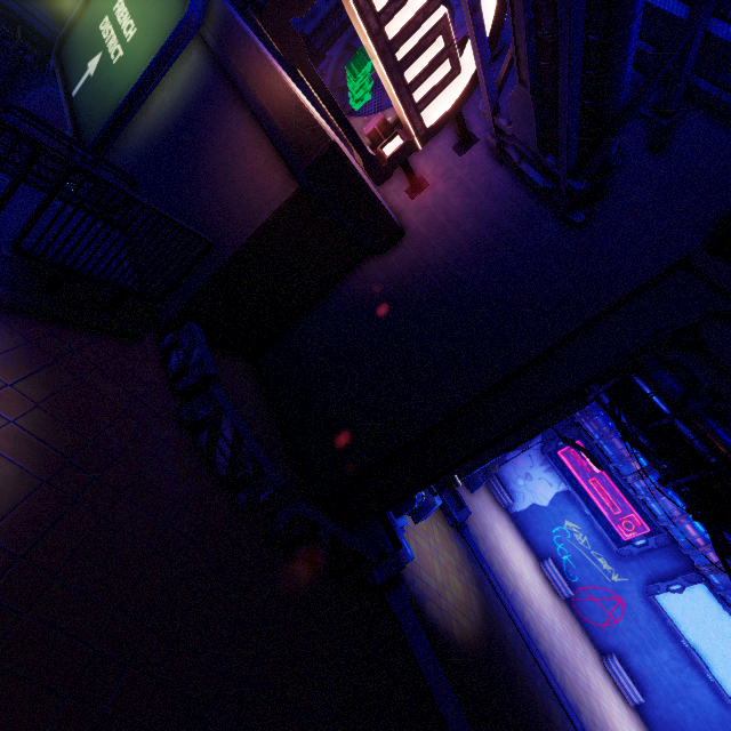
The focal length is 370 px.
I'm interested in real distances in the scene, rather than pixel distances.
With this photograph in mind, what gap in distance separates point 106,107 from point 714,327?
54.2 ft

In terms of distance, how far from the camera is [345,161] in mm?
6945

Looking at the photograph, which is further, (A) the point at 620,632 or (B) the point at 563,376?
(A) the point at 620,632

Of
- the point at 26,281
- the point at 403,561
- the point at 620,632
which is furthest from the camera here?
the point at 620,632

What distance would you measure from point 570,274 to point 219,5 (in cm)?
1092

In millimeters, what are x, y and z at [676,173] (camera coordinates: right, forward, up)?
(5881, 6906, 3637)

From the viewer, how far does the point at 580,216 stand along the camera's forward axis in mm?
7203

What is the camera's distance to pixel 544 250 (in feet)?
25.5

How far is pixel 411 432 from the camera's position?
836 cm

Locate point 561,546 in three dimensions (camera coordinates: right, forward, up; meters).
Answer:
(12.90, 24.06, -11.92)

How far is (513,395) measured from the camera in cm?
793

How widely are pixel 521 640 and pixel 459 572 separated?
13.1 feet

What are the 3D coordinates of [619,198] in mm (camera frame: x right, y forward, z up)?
(5060, 7277, 3332)

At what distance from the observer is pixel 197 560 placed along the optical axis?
5.95 metres

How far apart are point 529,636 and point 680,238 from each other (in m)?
15.6

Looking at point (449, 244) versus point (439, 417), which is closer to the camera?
point (439, 417)

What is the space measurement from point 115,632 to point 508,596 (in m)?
16.1

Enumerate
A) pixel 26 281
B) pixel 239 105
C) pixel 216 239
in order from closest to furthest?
1. pixel 26 281
2. pixel 216 239
3. pixel 239 105

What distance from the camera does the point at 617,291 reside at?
6.99 metres

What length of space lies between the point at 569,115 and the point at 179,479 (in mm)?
8499

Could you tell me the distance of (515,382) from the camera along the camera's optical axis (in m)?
7.95

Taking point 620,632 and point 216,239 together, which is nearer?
point 216,239

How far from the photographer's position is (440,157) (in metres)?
9.39
